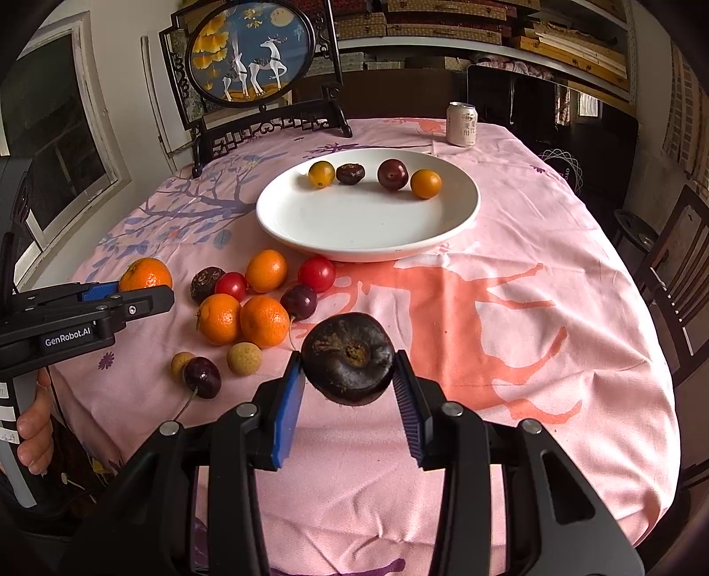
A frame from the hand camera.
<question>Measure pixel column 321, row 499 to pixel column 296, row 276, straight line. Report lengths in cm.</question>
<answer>18.7 centimeters</answer>
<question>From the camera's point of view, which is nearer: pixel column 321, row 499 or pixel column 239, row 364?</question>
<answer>Pixel column 321, row 499</answer>
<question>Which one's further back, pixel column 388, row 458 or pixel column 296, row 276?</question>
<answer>Pixel column 296, row 276</answer>
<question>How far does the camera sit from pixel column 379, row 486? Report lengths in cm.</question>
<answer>11.8 centimeters</answer>
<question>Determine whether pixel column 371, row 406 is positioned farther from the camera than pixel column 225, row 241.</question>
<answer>No</answer>
